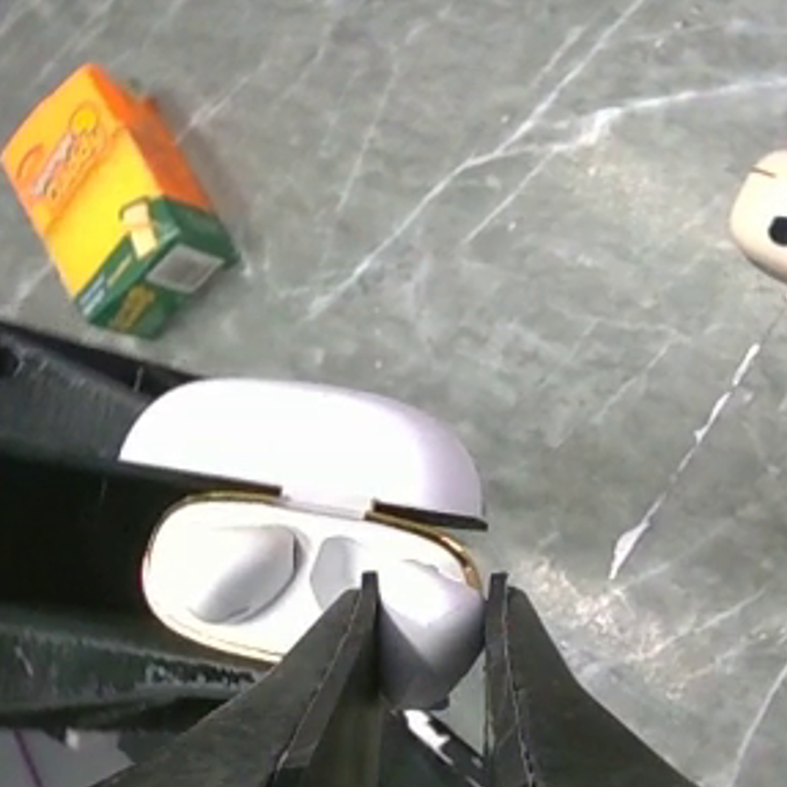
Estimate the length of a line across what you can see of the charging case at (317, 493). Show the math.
Physical size ~ 4.2 cm
Edges: (266, 659), (350, 389)
Apparent size = sqrt((350 - 266)**2 + (659 - 389)**2) = 283 px
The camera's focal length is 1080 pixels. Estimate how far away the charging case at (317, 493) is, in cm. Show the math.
Depth = focal length * physical size / apparent size = 1080 * 4.2 / 283 = 16.0 cm
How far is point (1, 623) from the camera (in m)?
0.17
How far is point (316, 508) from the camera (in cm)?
15.6
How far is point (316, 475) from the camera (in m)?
0.15
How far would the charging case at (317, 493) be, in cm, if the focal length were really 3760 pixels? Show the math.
Depth = focal length * physical size / apparent size = 3760 * 4.2 / 283 = 55.8 cm
